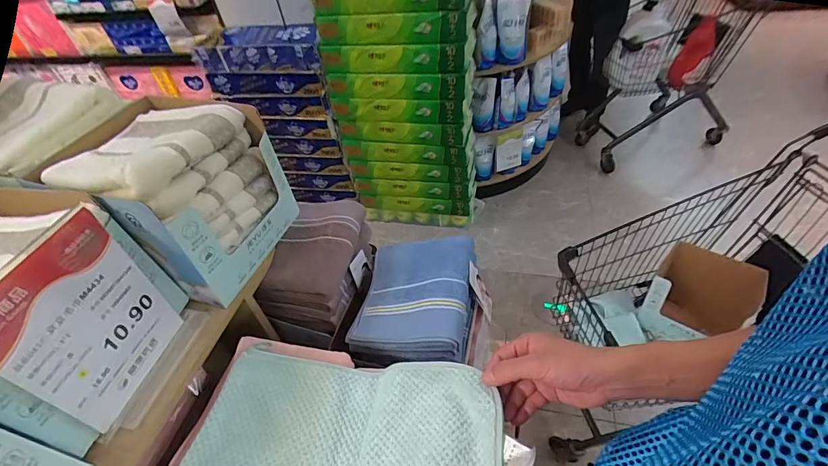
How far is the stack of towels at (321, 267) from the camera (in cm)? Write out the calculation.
Endpoints: (345, 199), (291, 323)
Physical size ≈ 23.1 cm
Size in the image = √((345 − 291)² + (323 − 199)²) = 135 px
Focal length ≈ 410 px
Distance from the camera = focal length × physical size ÷ size in the image = 410 × 23.1 ÷ 135 = 70.2 cm
